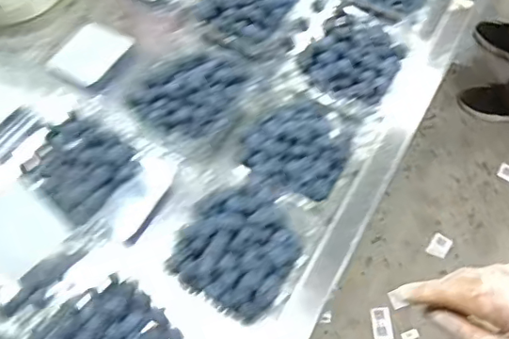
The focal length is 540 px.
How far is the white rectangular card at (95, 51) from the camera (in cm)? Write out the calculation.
Opposite edges: (64, 79), (113, 30)
Real size ≈ 7.4 cm
Apparent size = √((113 − 64)² + (79 − 30)²) = 69 px
Distance from the camera = focal length × real size ÷ apparent size = 540 × 7.4 ÷ 69 = 57.9 cm
